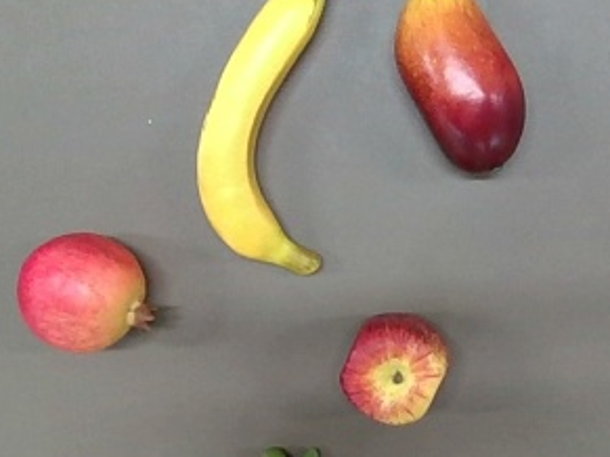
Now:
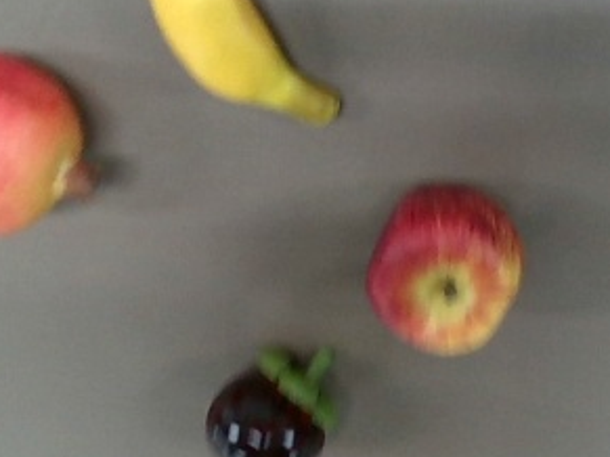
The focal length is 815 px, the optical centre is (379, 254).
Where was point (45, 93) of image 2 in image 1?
[126, 256]
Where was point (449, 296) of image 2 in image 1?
[397, 381]
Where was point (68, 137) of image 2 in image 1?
[138, 285]
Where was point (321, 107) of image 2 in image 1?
[309, 262]
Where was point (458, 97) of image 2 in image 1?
[400, 255]
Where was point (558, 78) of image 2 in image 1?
[465, 240]
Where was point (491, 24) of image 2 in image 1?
[418, 206]
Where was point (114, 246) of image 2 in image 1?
[160, 372]
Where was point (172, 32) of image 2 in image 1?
[213, 214]
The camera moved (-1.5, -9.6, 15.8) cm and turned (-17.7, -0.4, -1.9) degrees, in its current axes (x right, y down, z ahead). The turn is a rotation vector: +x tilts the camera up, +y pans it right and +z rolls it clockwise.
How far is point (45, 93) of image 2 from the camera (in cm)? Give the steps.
Match in image 1: (126, 256)
Lens distortion: small
Without the rotation = (126, 256) rotated by (17.7, 0.4, 1.9) degrees = (124, -13)
Disparity in y = -13 - 93 = -106 px
Pixels from centre = -13 - 254 = -267 px
Depth = (focal length * move down - pixels from centre * move ahead) / disparity = (815 * (-9.6) - (-267) * 15.8) / (-106) = (-7824 - (-4218.6)) / (-106) = -3605.4 / (-106) = 34.0 cm
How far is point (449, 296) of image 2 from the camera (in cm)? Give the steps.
Match in image 1: (397, 381)
Lens distortion: small
Without the rotation = (397, 381) rotated by (17.7, 0.4, 1.9) degrees = (403, 128)
Disparity in y = 128 - 296 = -168 px
Pixels from centre = 128 - 254 = -126 px
Depth = (focal length * move down - pixels from centre * move ahead) / disparity = (815 * (-9.6) - (-126) * 15.8) / (-168) = (-7824 - (-1990.8)) / (-168) = -5833.2 / (-168) = 34.7 cm
